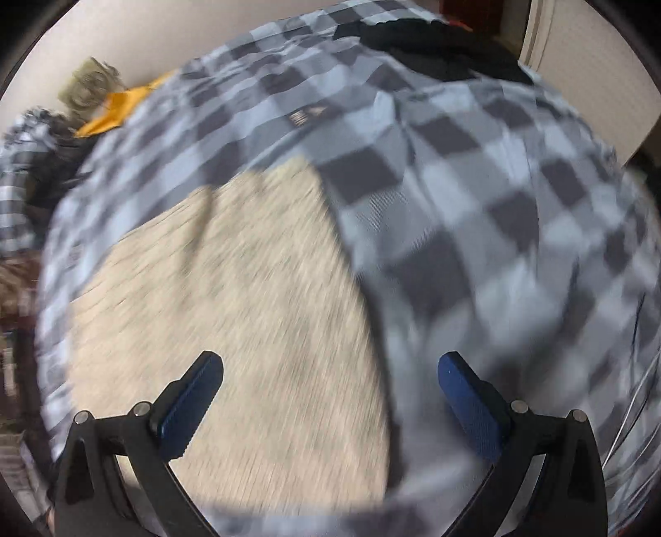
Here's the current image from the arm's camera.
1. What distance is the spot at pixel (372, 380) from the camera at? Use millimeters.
227 mm, roughly.
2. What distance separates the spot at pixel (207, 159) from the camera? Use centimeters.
35.0 cm.
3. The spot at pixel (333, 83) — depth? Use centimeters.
That's 34.4 cm.
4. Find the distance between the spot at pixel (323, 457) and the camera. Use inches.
Its depth is about 8.1 in.
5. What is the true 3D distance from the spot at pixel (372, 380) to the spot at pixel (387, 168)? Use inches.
The distance is about 9.5 in.
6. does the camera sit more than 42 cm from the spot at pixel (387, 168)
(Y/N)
N
